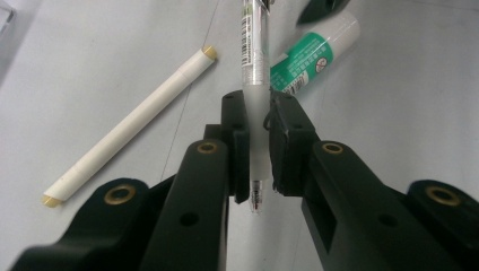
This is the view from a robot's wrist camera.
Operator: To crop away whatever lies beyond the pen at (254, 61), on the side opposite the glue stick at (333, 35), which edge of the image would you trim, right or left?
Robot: Left.
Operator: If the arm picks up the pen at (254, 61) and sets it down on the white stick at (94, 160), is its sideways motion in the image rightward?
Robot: No.
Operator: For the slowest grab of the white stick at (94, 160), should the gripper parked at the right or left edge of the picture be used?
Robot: Right.
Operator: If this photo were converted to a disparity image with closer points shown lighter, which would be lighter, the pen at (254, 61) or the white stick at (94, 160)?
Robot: The pen.
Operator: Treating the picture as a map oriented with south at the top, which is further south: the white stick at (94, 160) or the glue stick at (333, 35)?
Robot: The glue stick.
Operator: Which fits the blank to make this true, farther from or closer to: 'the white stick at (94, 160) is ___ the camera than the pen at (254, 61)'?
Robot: Farther from.
